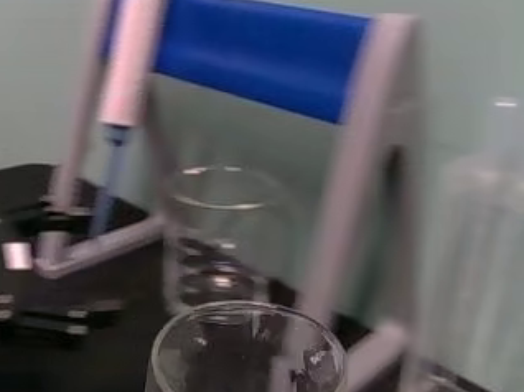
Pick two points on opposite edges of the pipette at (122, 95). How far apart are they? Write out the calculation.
Real size ~ 3.3 cm
Endpoints: (103, 92), (143, 100)
Size in the image = sqrt((143 - 103)**2 + (100 - 92)**2) = 41 px
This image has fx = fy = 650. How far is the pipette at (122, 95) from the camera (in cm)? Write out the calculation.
Distance = focal length * real size / size in the image = 650 * 3.3 / 41 = 52.3 cm
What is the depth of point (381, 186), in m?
0.497
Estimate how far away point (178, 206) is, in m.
0.503
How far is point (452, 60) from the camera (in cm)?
45.1
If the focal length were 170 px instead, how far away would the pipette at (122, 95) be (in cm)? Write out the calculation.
Distance = focal length * real size / size in the image = 170 * 3.3 / 41 = 13.7 cm
